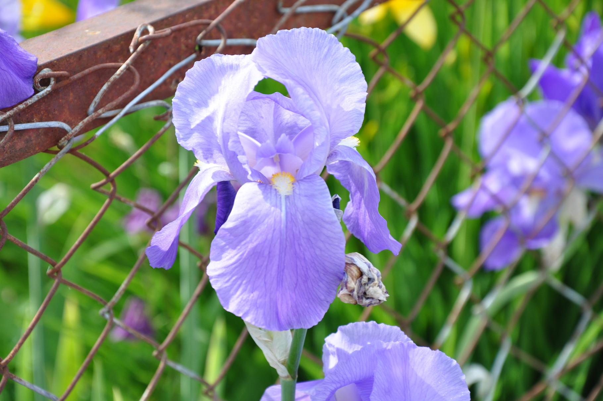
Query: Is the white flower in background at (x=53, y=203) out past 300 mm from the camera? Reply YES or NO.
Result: YES
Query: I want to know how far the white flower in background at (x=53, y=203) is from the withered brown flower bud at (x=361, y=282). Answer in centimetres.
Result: Just about 48.6 cm.
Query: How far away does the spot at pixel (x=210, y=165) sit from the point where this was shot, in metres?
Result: It's roughly 0.297 m from the lens.
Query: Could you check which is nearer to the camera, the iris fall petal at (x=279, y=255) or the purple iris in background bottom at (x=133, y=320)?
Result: Closer: the iris fall petal
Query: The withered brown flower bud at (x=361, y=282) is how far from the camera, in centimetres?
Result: Somewhere near 28.0 cm.
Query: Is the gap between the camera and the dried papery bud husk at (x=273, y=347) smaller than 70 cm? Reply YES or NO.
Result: YES
